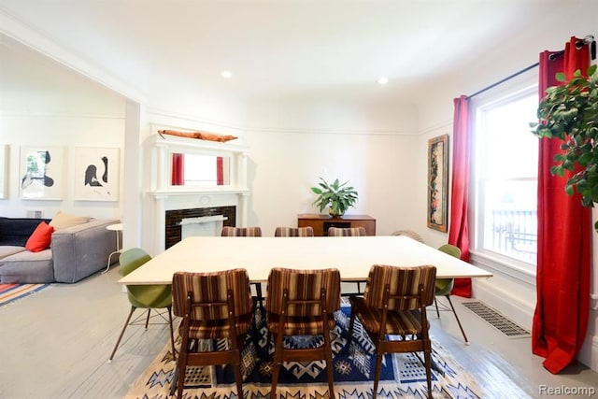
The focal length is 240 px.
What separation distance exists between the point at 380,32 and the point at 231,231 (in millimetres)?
2479

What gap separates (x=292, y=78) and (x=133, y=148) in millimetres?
2226

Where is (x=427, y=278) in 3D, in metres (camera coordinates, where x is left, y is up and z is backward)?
(-0.77, -0.48, -1.43)

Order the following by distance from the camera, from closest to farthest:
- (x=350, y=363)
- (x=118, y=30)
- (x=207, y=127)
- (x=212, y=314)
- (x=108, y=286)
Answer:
(x=212, y=314), (x=350, y=363), (x=118, y=30), (x=108, y=286), (x=207, y=127)

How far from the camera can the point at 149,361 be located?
1846 millimetres

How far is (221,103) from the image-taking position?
3852mm

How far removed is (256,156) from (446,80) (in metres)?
3.04

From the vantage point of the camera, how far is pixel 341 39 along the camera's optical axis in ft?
7.70

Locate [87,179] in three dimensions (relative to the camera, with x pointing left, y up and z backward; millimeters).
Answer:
(3574, 331, -4027)

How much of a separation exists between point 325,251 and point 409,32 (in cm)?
216

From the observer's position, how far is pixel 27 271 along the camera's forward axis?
3082 millimetres

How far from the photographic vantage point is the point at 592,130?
1.22 metres

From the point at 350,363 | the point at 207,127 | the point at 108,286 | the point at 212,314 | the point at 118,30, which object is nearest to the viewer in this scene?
the point at 212,314

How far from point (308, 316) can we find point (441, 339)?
1489 millimetres

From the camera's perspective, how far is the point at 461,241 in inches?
114

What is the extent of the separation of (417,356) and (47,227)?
4875 mm

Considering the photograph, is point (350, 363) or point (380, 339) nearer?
point (380, 339)

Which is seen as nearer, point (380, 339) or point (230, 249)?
point (380, 339)

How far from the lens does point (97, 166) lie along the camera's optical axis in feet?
13.2

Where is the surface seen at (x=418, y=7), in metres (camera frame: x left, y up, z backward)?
(-0.95, 1.54, -1.91)

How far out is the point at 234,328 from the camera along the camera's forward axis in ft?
4.50

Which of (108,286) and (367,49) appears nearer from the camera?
(367,49)

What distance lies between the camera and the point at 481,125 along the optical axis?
113 inches
